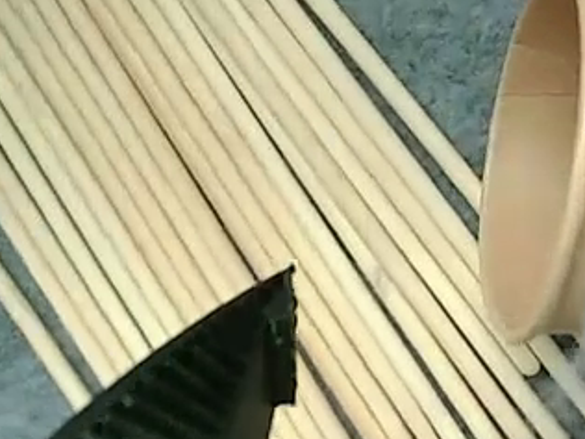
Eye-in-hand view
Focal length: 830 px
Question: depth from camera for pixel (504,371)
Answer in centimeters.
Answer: about 21.4 centimeters

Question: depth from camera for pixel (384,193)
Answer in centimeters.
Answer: about 21.1 centimeters

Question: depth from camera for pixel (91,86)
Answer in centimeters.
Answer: about 21.8 centimeters

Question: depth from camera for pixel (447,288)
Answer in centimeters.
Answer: about 21.2 centimeters

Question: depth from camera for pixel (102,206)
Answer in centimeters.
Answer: about 22.6 centimeters

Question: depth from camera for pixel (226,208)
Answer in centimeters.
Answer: about 22.0 centimeters

